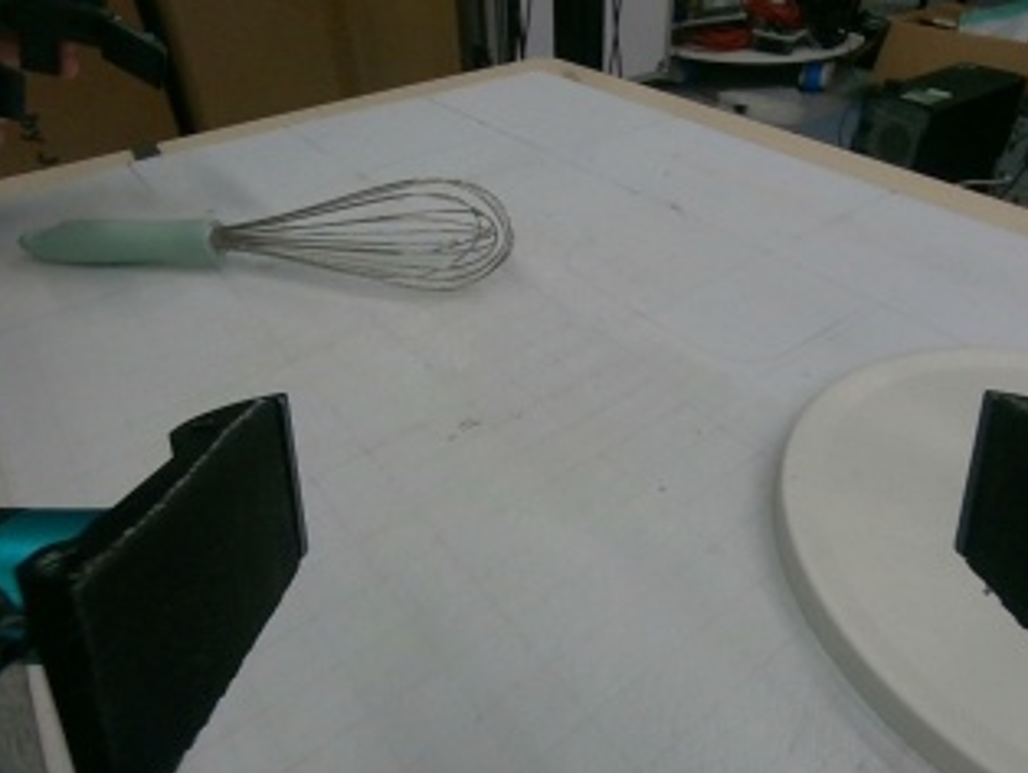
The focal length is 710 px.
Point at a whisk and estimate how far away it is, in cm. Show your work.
Pixel: (368, 230)
Edges: (24, 234), (512, 234)
Span in pixels = 512 - 24 = 488 px
Actual span ≈ 28.1 cm
Depth = focal length · actual span / span in pixels = 710 · 28.1 / 488 = 40.9 cm
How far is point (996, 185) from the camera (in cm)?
155.8
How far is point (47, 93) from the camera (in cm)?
155.5
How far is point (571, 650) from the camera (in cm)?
21.0
